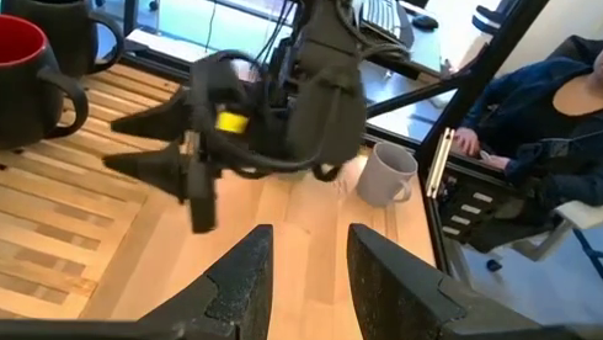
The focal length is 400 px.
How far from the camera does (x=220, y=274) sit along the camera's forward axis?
7.3 centimetres

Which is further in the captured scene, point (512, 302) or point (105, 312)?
point (512, 302)

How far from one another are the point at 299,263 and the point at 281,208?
0.372 ft

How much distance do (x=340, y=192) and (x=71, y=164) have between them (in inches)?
20.00

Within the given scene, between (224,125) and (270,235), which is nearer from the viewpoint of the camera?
(270,235)

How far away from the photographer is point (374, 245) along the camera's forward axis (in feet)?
0.300

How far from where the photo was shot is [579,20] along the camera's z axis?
9.453ft

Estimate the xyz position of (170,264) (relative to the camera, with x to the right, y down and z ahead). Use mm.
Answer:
(-187, 134, 552)

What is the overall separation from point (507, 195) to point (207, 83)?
88.7 cm

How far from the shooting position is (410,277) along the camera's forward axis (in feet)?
0.246

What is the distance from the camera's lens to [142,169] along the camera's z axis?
0.348m

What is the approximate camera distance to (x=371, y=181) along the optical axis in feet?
2.537

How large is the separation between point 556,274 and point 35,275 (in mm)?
2548

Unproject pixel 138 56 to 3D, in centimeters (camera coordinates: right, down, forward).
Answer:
(-35.3, -24.6, 83.2)

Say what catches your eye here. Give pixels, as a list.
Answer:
- seated person (601, 105)

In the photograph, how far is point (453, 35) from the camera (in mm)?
3575

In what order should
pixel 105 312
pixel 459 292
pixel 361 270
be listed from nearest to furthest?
pixel 459 292
pixel 361 270
pixel 105 312

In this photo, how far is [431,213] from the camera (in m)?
0.841
